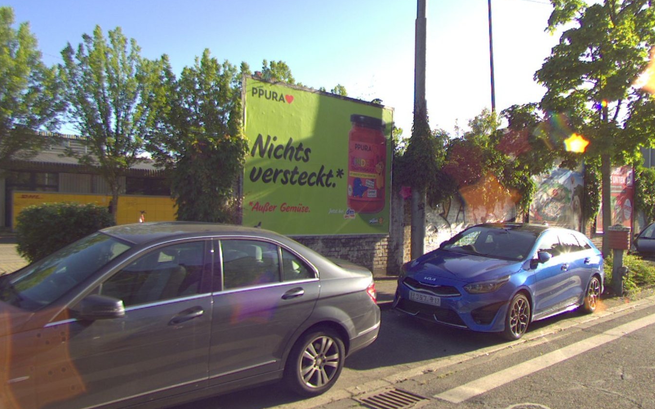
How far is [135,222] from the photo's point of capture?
4303mm

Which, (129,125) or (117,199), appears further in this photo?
(117,199)

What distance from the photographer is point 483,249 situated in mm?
7094

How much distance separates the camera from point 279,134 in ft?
28.0

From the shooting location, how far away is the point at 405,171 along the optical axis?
10290 mm

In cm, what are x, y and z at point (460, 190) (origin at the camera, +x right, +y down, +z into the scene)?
(327, -32, 1174)

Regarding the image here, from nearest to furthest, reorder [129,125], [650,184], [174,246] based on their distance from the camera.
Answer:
[174,246] < [650,184] < [129,125]

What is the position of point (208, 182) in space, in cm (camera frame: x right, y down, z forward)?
(-185, -34, 754)

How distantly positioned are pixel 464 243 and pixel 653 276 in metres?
5.94

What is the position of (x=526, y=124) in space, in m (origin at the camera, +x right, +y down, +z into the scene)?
(4.55, -1.75, 10.91)

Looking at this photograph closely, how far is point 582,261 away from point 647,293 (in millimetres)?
3275

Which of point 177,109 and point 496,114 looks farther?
point 177,109

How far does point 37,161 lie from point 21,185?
1506 mm

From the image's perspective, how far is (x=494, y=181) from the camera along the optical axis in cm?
1249

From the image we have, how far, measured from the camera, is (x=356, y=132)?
966 centimetres

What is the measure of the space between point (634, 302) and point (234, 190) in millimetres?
7464

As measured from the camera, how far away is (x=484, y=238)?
8.24 m

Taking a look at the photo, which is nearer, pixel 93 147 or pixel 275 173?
pixel 275 173

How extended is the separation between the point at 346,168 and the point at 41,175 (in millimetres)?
23348

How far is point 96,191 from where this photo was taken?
26031 mm

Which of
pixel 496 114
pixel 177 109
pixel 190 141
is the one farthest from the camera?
pixel 177 109

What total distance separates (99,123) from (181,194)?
18288 millimetres

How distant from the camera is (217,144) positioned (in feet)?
24.9
